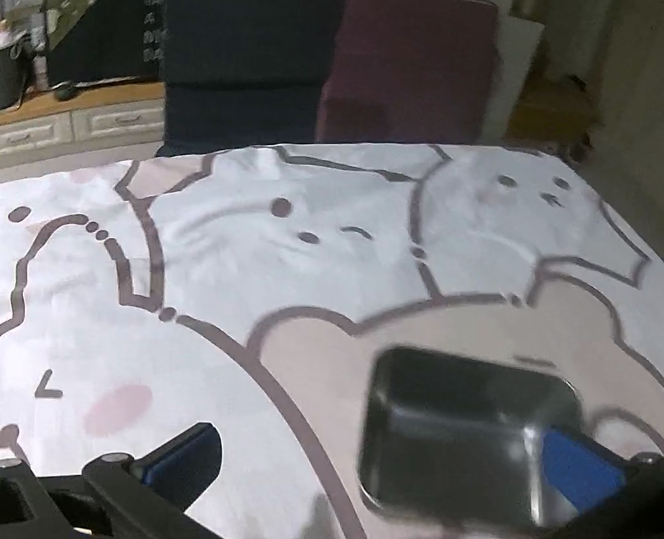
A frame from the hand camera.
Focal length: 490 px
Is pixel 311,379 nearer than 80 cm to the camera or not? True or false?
True.

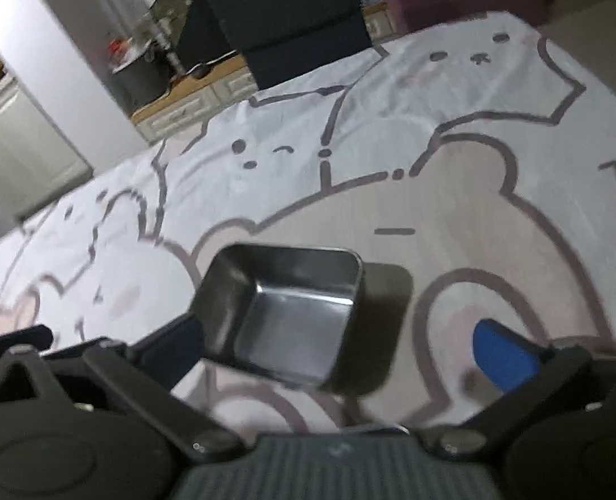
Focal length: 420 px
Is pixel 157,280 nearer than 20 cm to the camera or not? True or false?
False.

